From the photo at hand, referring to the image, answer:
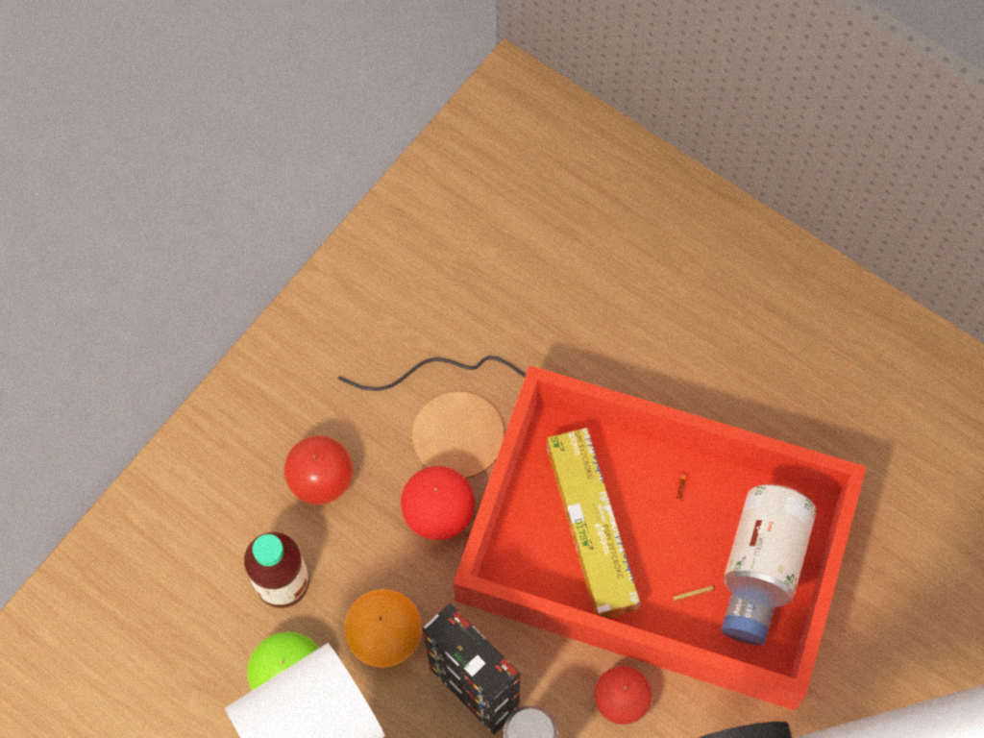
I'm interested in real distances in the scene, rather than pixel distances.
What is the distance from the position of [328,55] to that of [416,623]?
5.399 ft

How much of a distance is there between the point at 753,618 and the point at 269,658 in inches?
19.99

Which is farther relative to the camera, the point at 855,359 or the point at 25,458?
the point at 25,458

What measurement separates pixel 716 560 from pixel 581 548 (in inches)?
6.02

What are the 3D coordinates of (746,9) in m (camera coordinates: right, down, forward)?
(0.260, -0.368, 1.775)

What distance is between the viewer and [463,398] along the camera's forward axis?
1.974 metres

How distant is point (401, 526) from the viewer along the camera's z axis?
192.2 centimetres

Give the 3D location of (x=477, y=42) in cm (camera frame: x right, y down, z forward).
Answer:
(-2.8, -60.6, 322.2)

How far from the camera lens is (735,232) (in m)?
2.056

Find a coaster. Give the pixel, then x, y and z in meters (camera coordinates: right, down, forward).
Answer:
[458,433], at (-0.037, 0.073, 1.958)

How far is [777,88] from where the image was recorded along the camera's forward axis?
185.4 cm

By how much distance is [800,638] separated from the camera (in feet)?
6.112

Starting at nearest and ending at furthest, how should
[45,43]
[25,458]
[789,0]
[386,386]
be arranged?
[789,0] → [386,386] → [25,458] → [45,43]

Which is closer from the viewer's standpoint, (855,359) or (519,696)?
(519,696)

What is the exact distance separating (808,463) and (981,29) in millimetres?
1639

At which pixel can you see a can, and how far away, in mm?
(770, 545), 1776 mm

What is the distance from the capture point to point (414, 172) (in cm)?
209.0

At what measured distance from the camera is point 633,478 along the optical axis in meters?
1.937

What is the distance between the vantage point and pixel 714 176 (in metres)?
2.085
